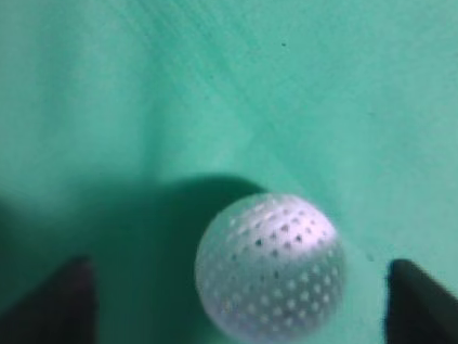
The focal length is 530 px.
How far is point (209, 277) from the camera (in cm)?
14.2
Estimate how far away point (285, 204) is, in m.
0.144
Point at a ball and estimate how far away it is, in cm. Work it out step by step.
Position in the image: (271, 271)
Edges: (195, 270), (344, 270)
Span in the image = 344 - 195 = 149 px
Physical span ≈ 4.1 cm
Distance = focal length * physical span / span in the image = 530 * 4.1 / 149 = 14.6 cm
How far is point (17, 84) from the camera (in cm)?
18.0
